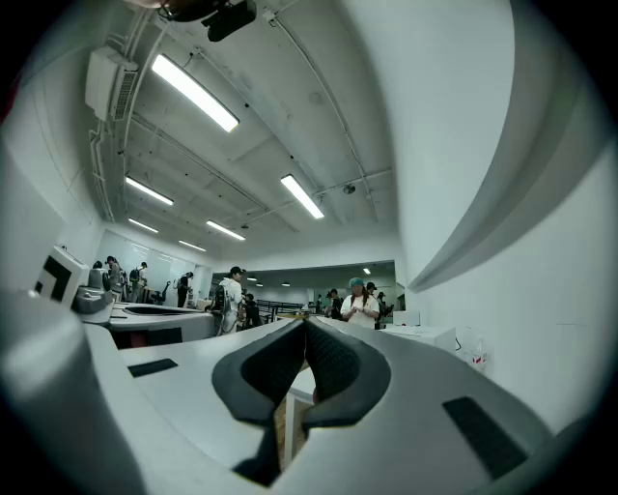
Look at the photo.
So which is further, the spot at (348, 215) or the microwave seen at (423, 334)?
The spot at (348, 215), it's more distant.
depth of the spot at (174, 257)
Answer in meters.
4.818 meters from the camera.
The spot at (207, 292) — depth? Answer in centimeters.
Depth: 535.9 centimeters.
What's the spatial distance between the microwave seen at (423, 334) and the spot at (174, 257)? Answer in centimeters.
I'd say 744.5 centimeters.
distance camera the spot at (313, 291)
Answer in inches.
I'd estimate 220.7 inches.
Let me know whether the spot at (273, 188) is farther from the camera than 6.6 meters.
no
